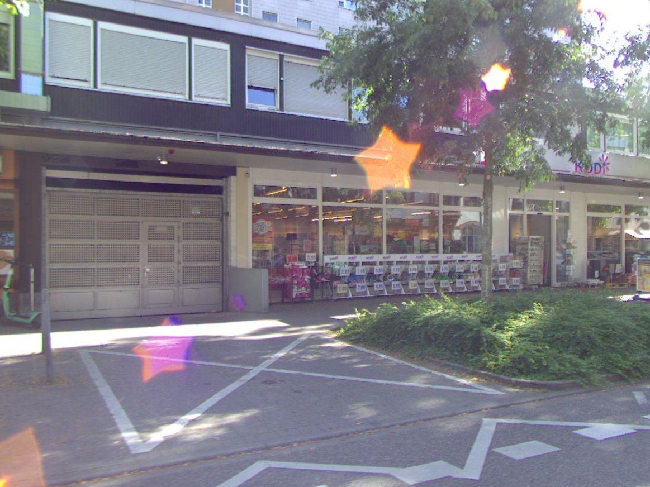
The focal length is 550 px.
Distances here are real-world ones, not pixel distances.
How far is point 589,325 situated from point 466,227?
1249 cm

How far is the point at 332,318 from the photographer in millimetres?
11404

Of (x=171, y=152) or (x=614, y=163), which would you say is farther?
(x=614, y=163)

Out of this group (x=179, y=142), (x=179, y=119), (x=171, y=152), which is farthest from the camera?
(x=179, y=119)

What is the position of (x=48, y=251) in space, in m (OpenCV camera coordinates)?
(-6.35, 0.16, 12.39)

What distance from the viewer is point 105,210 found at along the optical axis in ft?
42.8

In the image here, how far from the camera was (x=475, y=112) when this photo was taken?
8.86 metres

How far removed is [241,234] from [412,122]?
5577 mm

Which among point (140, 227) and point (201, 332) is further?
point (140, 227)

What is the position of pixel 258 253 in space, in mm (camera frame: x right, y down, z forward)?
(-2065, 298, 16841)

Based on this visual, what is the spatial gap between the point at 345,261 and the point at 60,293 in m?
7.56

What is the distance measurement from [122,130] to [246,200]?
166 inches

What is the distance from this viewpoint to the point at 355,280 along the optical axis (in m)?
15.3

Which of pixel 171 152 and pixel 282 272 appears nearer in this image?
pixel 171 152

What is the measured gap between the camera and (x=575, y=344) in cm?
712

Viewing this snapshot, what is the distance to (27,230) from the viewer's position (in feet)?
38.9

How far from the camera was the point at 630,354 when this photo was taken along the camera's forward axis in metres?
7.04

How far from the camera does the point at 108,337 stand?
8793 mm

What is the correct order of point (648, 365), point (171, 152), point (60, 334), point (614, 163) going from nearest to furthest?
point (648, 365), point (60, 334), point (171, 152), point (614, 163)

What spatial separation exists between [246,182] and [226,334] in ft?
19.5

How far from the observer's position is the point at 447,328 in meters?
7.85

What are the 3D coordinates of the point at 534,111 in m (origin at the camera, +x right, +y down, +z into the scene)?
(3.21, -1.94, 8.58)

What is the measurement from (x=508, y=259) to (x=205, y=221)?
32.9 ft
